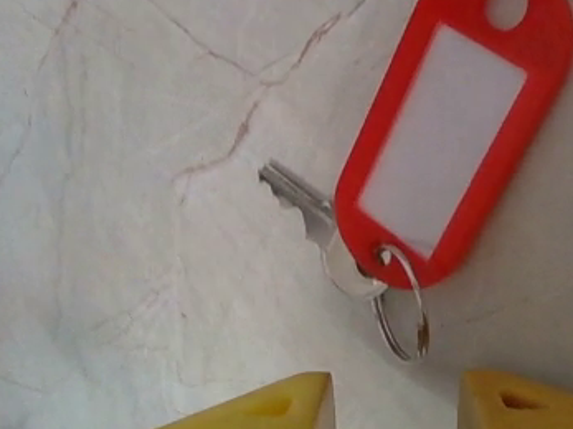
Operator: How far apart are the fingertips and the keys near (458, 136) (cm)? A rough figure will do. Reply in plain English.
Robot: The separation between the fingertips and the keys near (458, 136) measures 4 cm.
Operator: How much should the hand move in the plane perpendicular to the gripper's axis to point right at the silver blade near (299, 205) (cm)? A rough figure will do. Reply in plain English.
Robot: The alignment correction needed for the silver blade near (299, 205) in the tool frame is 2 cm left and 2 cm up.
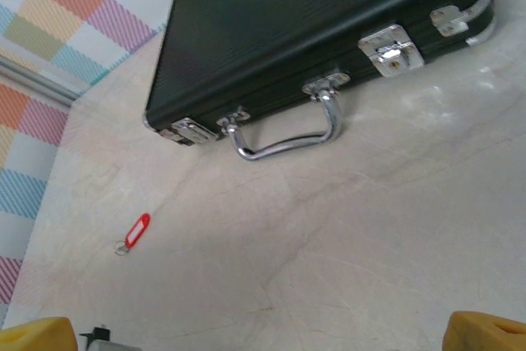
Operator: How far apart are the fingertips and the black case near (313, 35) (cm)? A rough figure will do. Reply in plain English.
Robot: The separation between the fingertips and the black case near (313, 35) measures 20 cm.
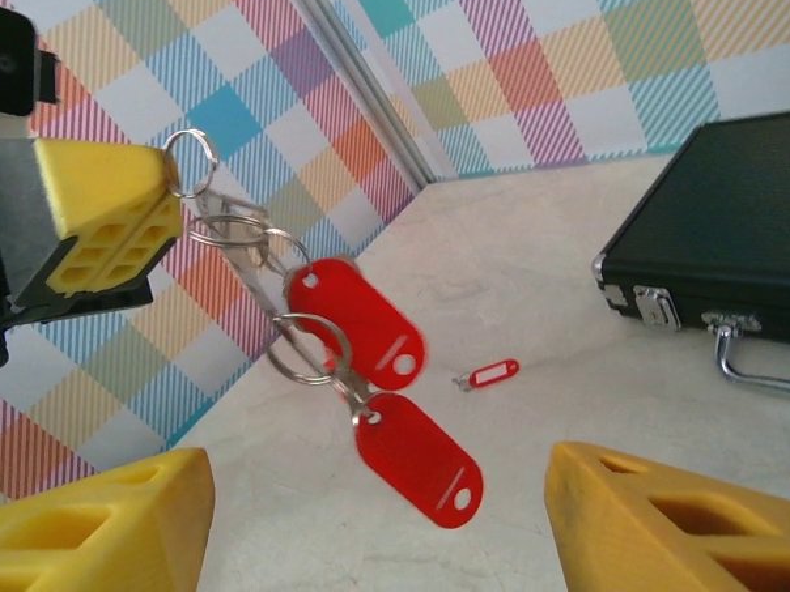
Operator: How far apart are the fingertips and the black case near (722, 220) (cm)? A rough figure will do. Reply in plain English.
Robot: The separation between the fingertips and the black case near (722, 220) measures 38 cm.
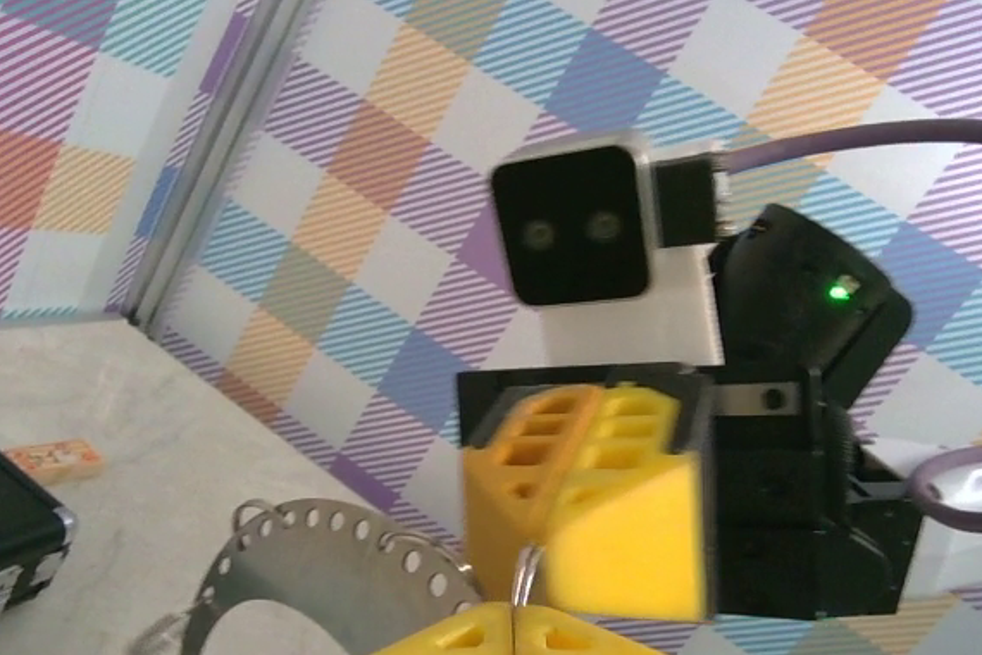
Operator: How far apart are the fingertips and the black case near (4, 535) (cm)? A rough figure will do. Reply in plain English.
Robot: The separation between the fingertips and the black case near (4, 535) measures 37 cm.
